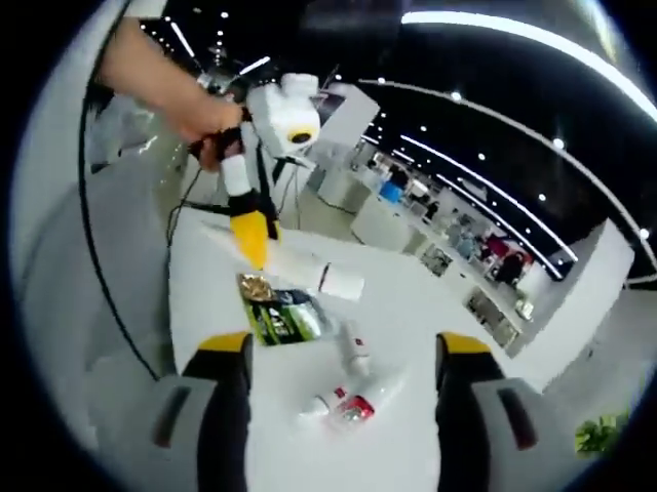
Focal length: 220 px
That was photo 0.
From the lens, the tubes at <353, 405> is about 217 millimetres away.
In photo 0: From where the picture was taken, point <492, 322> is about 2341 millimetres away.
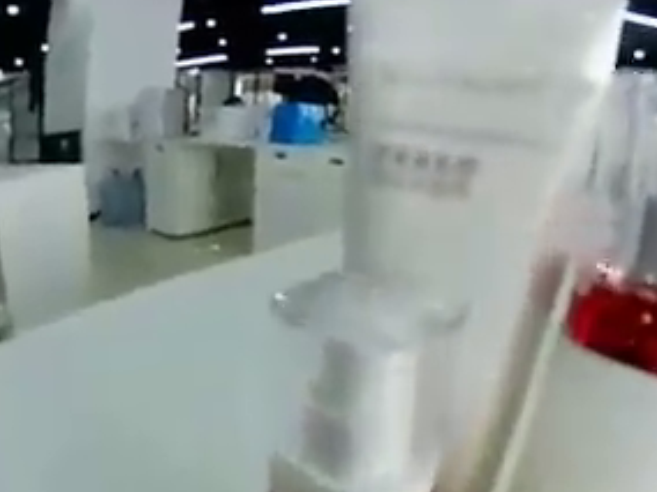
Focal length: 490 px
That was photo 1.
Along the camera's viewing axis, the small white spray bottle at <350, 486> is 74 millimetres out.
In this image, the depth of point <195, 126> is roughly 3816 millimetres.
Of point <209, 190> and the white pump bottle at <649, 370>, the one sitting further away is point <209, 190>.
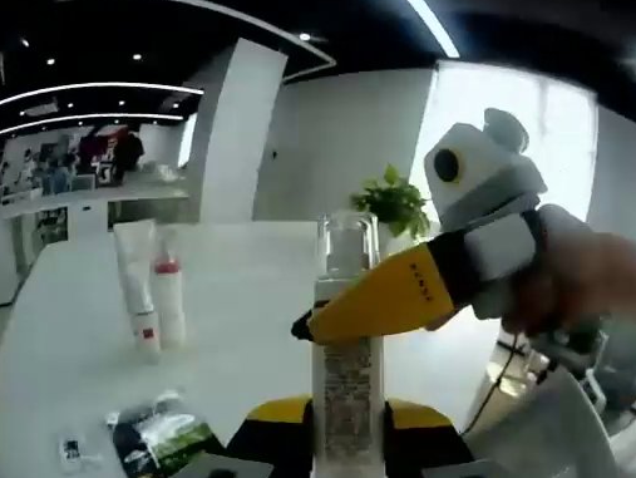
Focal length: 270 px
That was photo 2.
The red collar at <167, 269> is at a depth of 318 millimetres.
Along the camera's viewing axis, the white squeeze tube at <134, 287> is 274 millimetres out.
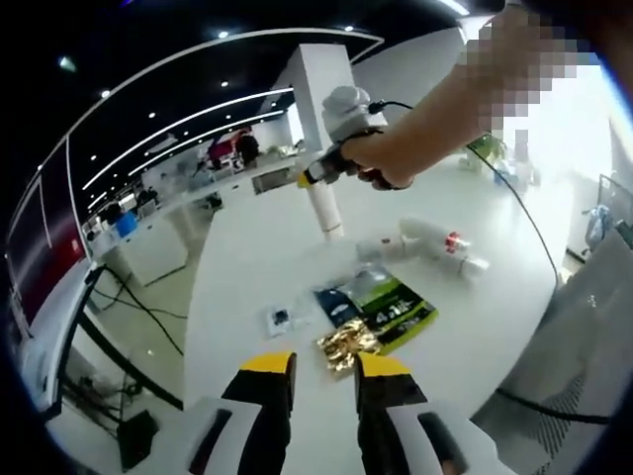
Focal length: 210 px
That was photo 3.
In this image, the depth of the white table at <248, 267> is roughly 426 millimetres.
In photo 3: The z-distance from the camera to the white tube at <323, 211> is 395 millimetres.
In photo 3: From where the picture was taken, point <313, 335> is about 253 millimetres away.
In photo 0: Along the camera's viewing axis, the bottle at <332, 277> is 177 millimetres out.
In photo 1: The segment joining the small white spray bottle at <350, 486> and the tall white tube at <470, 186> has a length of 58 millimetres.
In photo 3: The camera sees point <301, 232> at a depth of 520 millimetres.
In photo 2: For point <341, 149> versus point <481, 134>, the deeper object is point <341, 149>.
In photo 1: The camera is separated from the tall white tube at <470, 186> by 87 millimetres.
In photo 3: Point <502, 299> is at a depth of 218 millimetres.
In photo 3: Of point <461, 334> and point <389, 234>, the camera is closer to point <461, 334>.
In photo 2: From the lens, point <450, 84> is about 2058 millimetres away.
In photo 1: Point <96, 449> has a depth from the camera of 203 millimetres.
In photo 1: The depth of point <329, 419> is 76 millimetres.
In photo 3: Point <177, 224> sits 2262 millimetres from the camera.
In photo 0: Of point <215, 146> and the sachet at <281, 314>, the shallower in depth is point <215, 146>.
